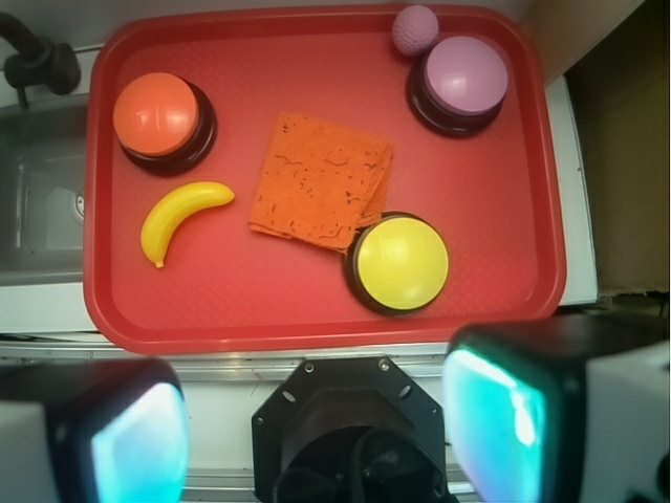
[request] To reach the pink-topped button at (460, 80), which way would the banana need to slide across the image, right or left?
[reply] right
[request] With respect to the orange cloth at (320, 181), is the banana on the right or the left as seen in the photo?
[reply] left
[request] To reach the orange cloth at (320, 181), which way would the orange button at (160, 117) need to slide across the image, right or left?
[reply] right
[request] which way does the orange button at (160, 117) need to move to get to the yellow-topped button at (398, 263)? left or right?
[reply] right
